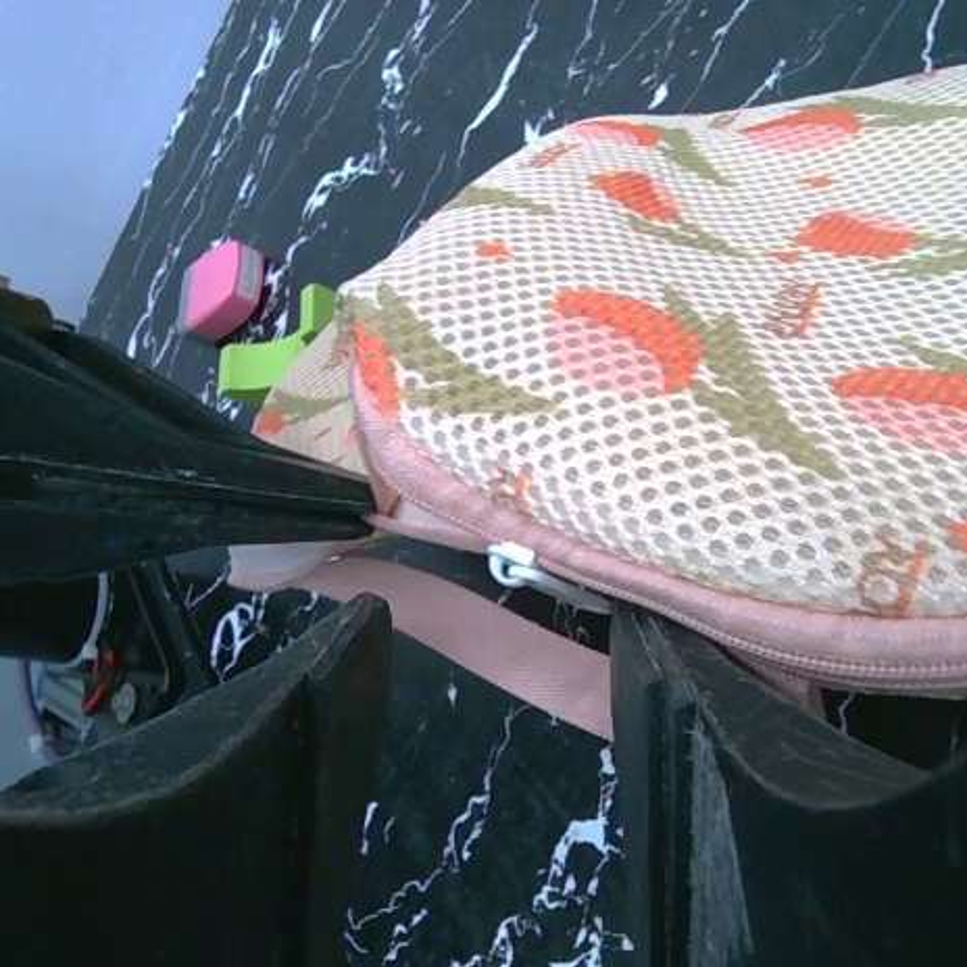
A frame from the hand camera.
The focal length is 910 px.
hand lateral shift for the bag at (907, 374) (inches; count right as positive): 2.5
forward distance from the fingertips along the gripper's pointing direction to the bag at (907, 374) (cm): 2.0
